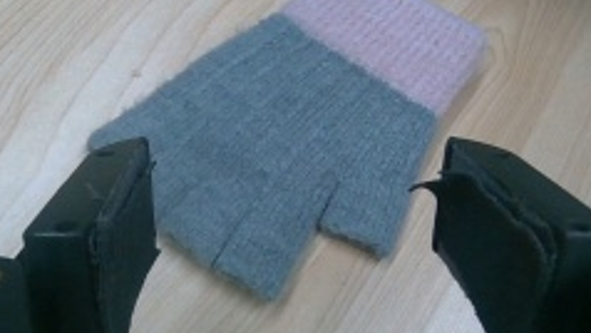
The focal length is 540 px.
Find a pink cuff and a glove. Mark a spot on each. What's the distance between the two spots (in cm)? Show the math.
Pink cuff: pixel (413, 43), depth ~ 22.8 cm
Glove: pixel (289, 130), depth ~ 20.8 cm
Difference in the image plane ~ 6.7 cm
Depth difference = 22.8 - 20.8 = 2.0 cm
Total distance = sqrt(difference in the image plane**2 + depth difference**2) = sqrt(6.7**2 + 2.0**2) = 7.0 cm
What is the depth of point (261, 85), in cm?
21.6
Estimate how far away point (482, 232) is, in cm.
9.1
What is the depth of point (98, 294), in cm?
7.6
